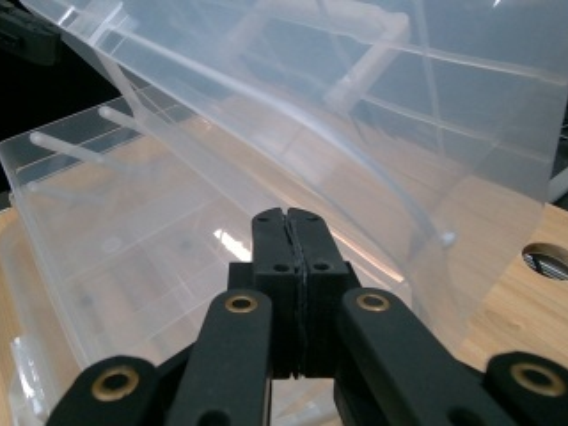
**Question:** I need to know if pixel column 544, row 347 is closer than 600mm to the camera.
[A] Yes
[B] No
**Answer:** A

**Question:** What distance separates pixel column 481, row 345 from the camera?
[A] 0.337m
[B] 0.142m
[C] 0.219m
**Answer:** A

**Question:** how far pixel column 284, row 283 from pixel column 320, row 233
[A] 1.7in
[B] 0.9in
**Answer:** B

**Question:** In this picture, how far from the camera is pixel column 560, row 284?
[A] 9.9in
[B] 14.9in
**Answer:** B

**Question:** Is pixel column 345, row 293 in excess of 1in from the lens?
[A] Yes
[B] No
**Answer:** A

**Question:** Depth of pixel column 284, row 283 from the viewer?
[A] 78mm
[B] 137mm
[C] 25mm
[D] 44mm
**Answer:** A

